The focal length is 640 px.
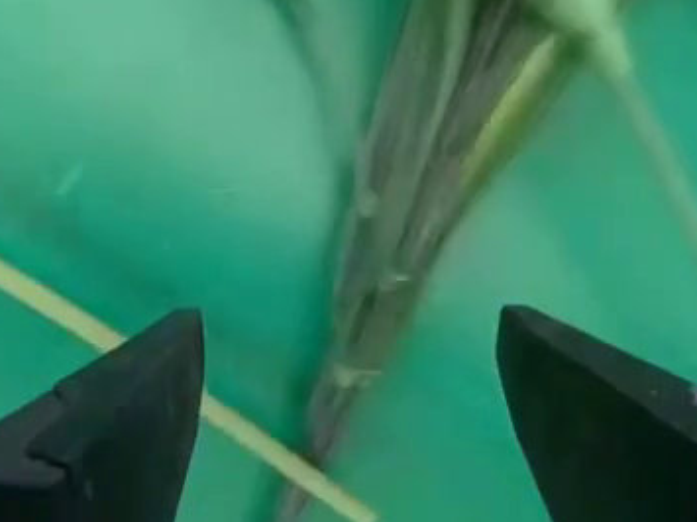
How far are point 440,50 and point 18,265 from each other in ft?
0.355

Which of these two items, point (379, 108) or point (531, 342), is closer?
point (531, 342)

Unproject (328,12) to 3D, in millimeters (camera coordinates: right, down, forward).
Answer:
(-5, -60, 150)

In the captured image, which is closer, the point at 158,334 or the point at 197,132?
the point at 158,334

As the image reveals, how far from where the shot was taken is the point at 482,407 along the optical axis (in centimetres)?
18.2

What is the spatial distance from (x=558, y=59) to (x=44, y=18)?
11.6 centimetres

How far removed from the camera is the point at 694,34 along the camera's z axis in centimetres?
19.0

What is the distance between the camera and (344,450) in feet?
0.558

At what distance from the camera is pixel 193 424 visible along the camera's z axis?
96mm

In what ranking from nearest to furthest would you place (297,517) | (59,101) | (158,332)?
(158,332)
(59,101)
(297,517)

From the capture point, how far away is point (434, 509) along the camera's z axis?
0.182m

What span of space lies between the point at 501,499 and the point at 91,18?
166mm

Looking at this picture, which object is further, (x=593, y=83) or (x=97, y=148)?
(x=593, y=83)

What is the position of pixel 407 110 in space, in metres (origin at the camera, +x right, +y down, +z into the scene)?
(0.014, -0.036, 0.152)

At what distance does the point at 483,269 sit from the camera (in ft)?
0.573

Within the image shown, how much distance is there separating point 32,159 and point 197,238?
0.041 metres

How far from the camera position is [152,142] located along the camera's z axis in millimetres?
141

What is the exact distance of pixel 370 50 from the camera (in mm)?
154

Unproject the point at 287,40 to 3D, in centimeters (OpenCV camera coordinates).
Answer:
(-1.5, -5.3, 14.8)

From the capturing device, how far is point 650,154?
0.190 m

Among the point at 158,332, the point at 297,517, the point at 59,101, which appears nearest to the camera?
the point at 158,332

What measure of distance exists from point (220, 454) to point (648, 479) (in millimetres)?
107

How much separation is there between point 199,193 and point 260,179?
0.049ft
